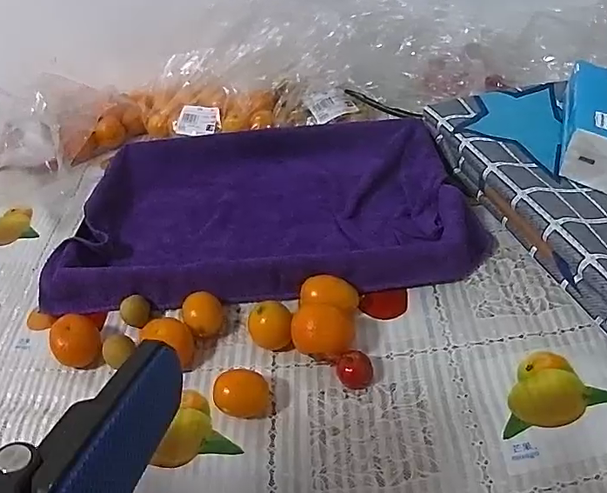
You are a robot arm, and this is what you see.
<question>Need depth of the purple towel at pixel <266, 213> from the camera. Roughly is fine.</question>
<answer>Approximately 49 cm.</answer>
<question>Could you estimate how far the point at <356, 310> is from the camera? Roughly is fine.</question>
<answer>Approximately 38 cm.</answer>
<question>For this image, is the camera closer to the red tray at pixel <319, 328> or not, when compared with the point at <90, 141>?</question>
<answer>Red tray not visible.</answer>
